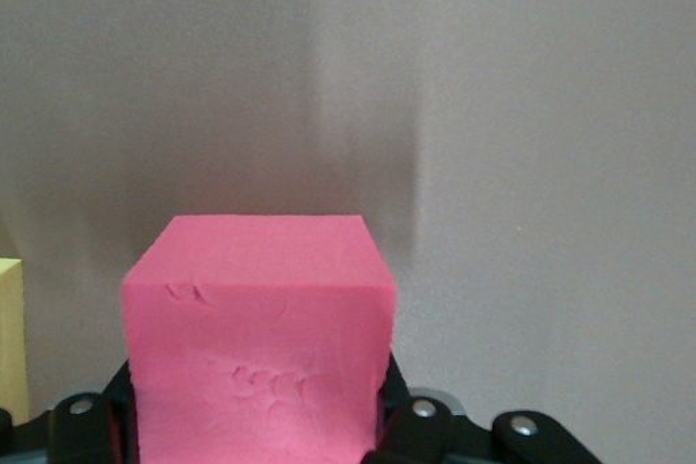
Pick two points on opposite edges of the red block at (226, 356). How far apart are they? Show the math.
Physical span ≈ 5.8 cm
Edge pixels: (129, 356), (387, 356)
Span in the image = 387 - 129 = 258 px
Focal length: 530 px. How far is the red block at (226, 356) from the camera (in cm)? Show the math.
Depth = focal length × physical span / span in the image = 530 × 5.8 / 258 = 11.9 cm
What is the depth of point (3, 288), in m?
0.16
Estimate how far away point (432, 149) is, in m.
0.17
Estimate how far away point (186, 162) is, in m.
0.17
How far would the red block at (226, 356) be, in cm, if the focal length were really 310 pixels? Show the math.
Depth = focal length × physical span / span in the image = 310 × 5.8 / 258 = 7.0 cm
